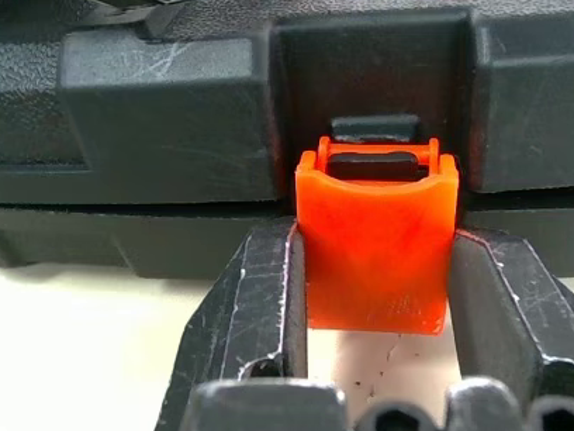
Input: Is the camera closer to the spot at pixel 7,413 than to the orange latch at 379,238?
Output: no
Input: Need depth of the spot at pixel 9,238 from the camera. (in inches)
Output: 5.5
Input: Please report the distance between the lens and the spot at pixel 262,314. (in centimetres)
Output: 6.7
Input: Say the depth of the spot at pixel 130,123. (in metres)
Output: 0.099
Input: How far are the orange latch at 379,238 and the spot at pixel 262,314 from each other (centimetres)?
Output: 3.5
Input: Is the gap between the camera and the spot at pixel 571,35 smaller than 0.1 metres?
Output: yes
